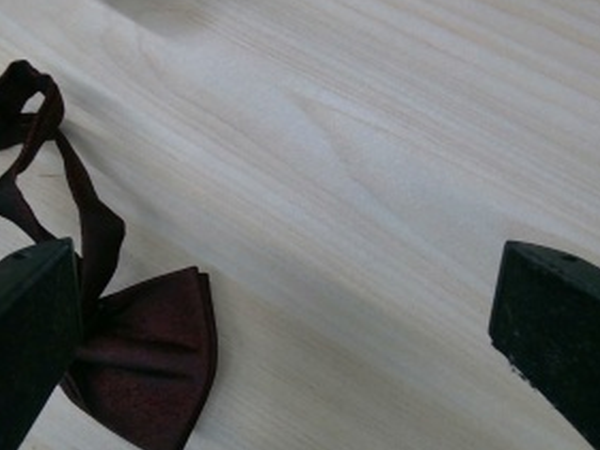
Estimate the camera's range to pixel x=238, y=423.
Roughly 6.0 in from the viewpoint.
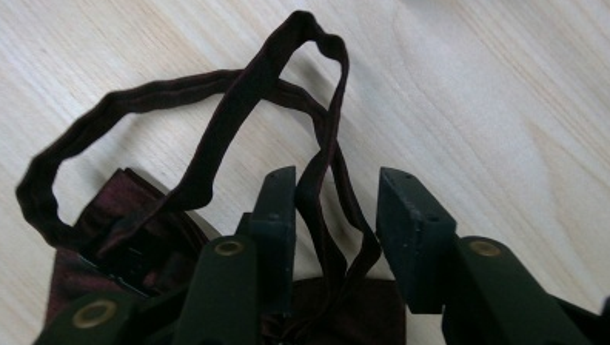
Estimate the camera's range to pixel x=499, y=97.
Roughly 4.8 in from the viewpoint.
